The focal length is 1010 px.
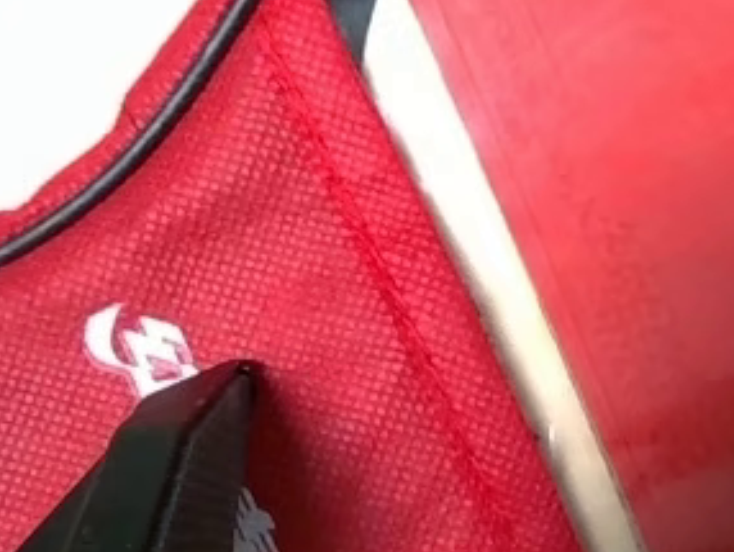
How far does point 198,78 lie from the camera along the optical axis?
0.14 meters

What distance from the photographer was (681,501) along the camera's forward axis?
13.6 centimetres

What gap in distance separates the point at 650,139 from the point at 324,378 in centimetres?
5.5

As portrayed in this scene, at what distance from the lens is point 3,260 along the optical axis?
145mm

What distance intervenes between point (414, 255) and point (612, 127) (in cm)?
3.2

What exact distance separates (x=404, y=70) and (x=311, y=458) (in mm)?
55

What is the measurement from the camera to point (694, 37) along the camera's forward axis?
136mm

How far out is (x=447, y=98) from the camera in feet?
0.46

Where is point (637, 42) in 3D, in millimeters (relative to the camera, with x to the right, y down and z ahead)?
(37, -32, 137)

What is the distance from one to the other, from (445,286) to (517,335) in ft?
0.04

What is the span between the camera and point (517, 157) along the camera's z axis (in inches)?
5.48

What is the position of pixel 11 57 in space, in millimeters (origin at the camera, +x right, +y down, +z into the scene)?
(-48, -30, 147)

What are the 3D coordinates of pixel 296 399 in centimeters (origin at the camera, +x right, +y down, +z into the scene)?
(-0.9, 1.7, 14.0)

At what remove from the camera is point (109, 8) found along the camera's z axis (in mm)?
146

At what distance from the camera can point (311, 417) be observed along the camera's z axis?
0.14 m

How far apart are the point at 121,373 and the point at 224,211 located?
0.087ft

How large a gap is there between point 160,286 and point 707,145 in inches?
3.04

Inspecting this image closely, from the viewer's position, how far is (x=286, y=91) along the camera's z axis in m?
0.14
